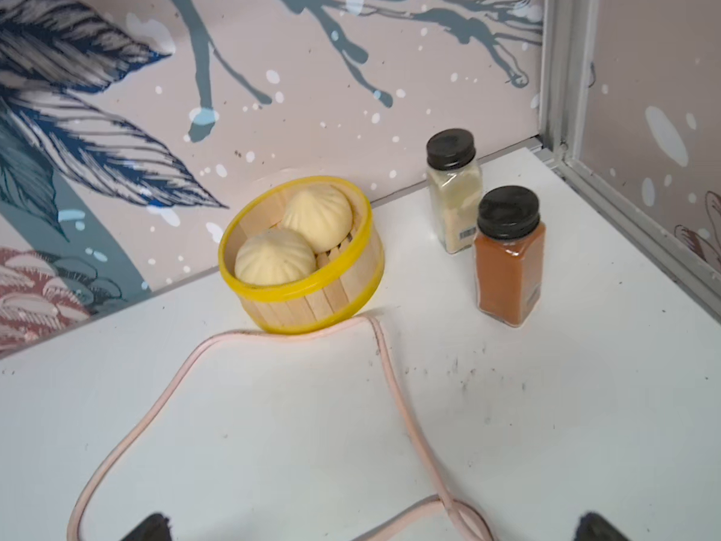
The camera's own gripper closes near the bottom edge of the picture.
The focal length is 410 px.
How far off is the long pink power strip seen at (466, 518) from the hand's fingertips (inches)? 8.0 inches
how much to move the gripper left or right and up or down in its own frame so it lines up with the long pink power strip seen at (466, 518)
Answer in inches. right 2.5 inches; down 6.0 inches
